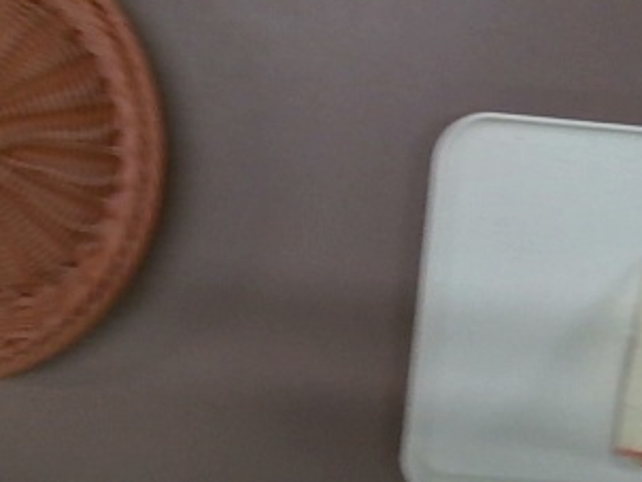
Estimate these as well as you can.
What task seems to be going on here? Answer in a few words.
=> Unclear, perhaps moving items between containers
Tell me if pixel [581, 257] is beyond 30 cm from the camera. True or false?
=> True
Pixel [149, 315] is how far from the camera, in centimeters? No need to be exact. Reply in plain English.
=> 56 cm, roughly.
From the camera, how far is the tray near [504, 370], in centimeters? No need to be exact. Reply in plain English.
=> 55 cm or so.
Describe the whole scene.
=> A round woven wicker piece sits at the left and a pale, rounded-corner tray sits at the right, both cut off by the edges of the photo. A cream-coloured item with a reddish edge is partly visible on the tray. Between them is a bare, greyish-brown surface, and the picture is slightly blurry.
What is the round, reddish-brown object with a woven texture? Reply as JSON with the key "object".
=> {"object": "wicker basket"}
